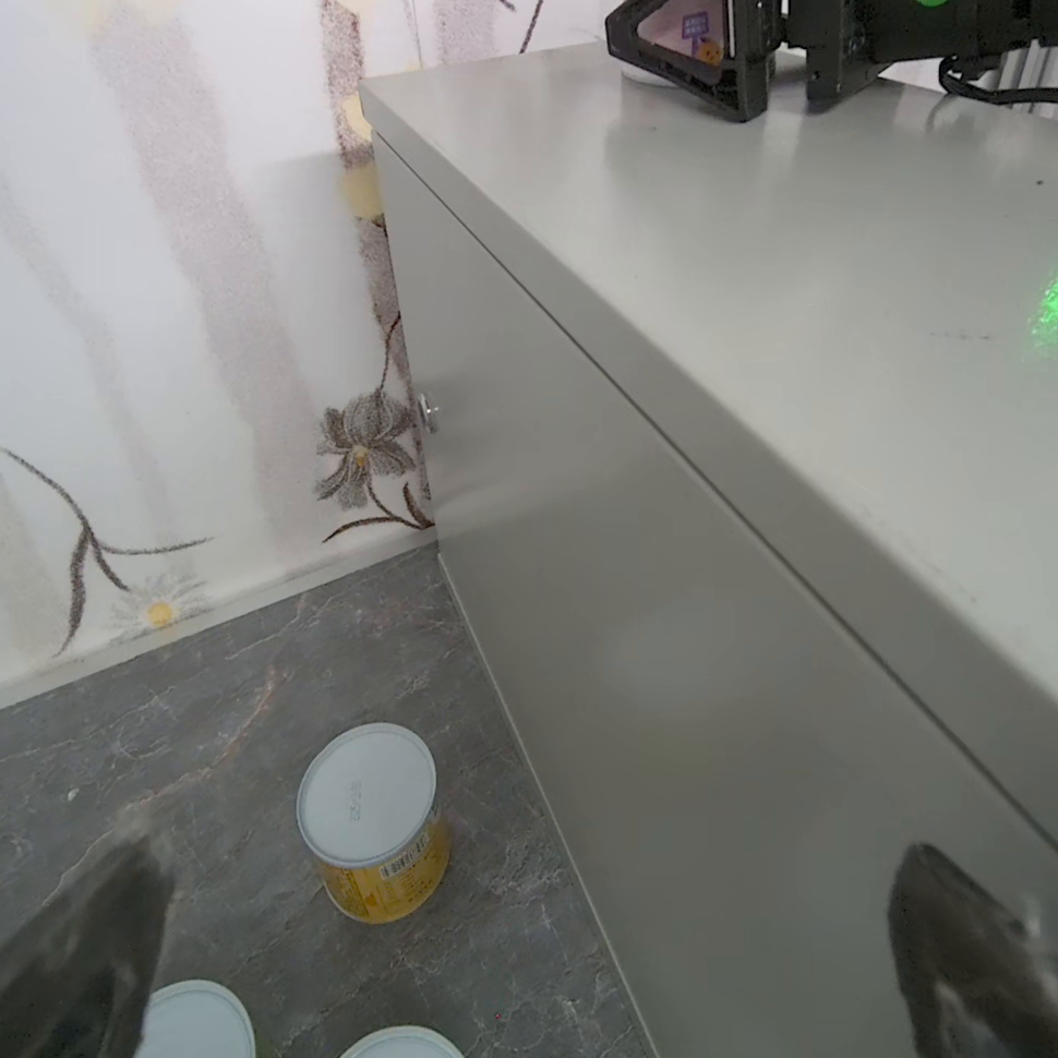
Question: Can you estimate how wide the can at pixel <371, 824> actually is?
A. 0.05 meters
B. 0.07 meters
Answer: B.

